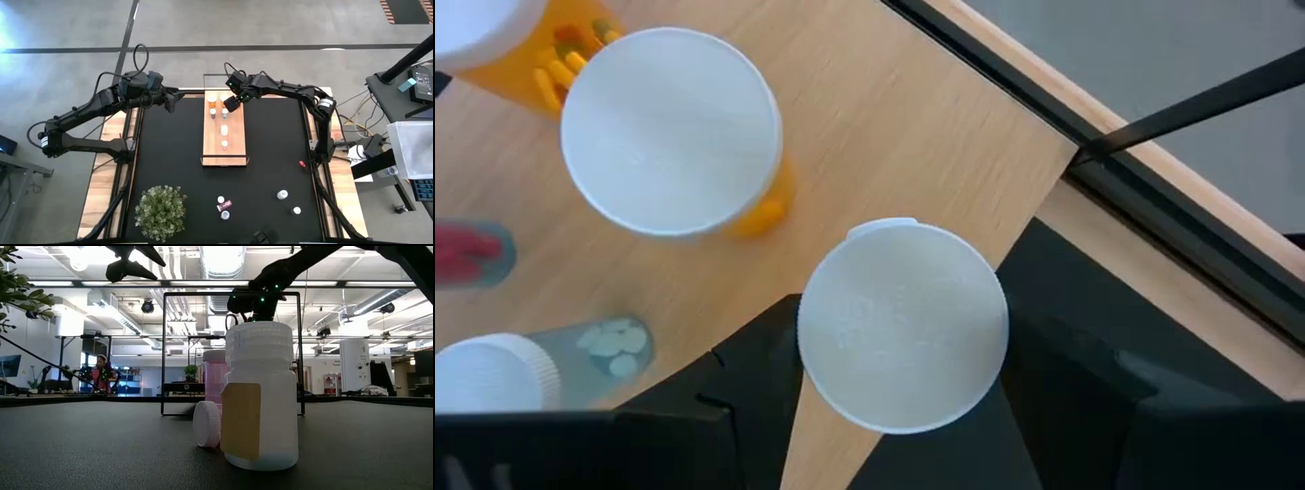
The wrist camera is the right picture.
I'm wondering whether the white-capped bottle at (903, 345) is less wide than 3.2 centimetres.
No.
depth of the orange bottle at (675, 129)
9.1 centimetres.
Checking: how far is the white-capped bottle at (903, 345) from my camera right now?
9.4 centimetres.
